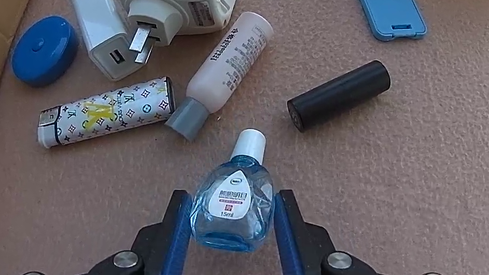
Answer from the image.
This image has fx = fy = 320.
Which is safer from a crop that removes the top part of the photo, the black cylinder at (340, 94) or the blue disc at (47, 47)?
(A) the black cylinder
(B) the blue disc
(A) the black cylinder
From the point of view of a person staring straight into this camera, is the patterned tube at (145, 104) toward their left or right?
(A) left
(B) right
(B) right
Is it true that the black cylinder at (340, 94) is anywhere but the right half of the image?
(A) yes
(B) no
(B) no
Reading the picture as a north-up map, is the black cylinder at (340, 94) further south than the blue disc at (47, 47)?
(A) no
(B) yes
(B) yes
After trading the spots of the patterned tube at (145, 104) and the blue disc at (47, 47), which way would the patterned tube at (145, 104) have moved in the picture, left or right?
(A) left
(B) right
(A) left
Held up as a printed transparency and seen from its printed side, which side of the blue disc at (47, 47) would the black cylinder at (340, 94) be on, left or right?
(A) right
(B) left
(A) right
